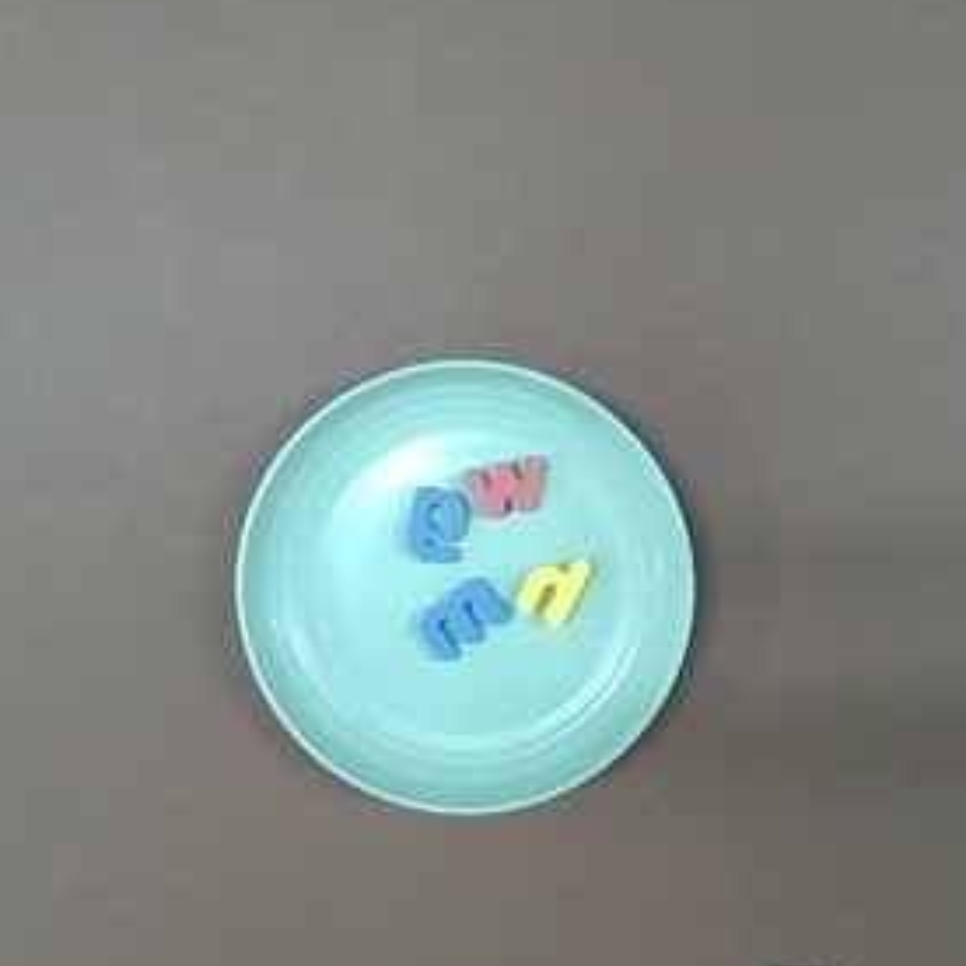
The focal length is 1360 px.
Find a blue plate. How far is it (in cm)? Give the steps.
Location: (463, 568)
Endpoints: (305, 426), (627, 747)
Size in pixels = sqrt((627 - 305)^2 + (747 - 426)^2) = 455 px
Physical size: about 20.0 cm
Distance = focal length * physical size / size in pixels = 1360 * 20.0 / 455 = 59.8 cm
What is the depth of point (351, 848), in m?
0.628
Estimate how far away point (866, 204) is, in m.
0.598
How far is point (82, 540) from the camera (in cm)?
62.1
